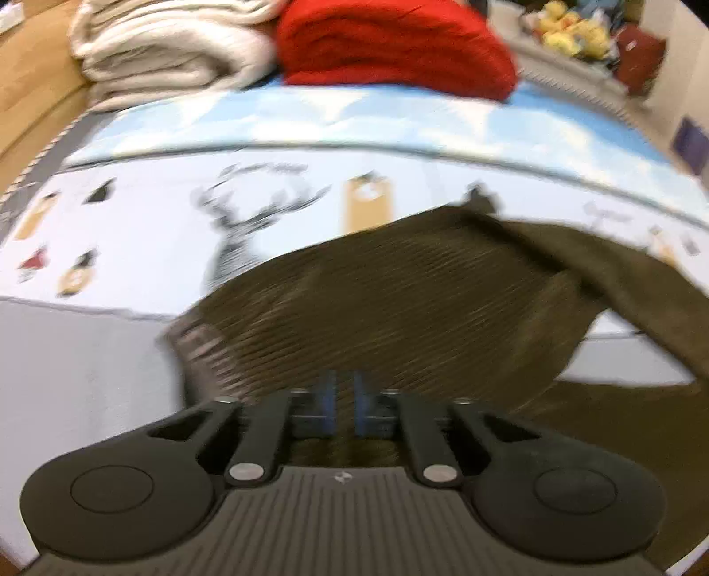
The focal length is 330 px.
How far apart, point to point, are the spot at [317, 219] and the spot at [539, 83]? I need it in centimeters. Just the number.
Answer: 102.0
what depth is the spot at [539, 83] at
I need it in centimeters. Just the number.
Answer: 81.9
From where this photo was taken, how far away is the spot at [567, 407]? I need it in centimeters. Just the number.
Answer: 24.5
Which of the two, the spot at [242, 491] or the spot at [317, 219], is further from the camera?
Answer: spot at [317, 219]
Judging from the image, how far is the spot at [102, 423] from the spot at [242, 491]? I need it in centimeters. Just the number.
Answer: 30.5
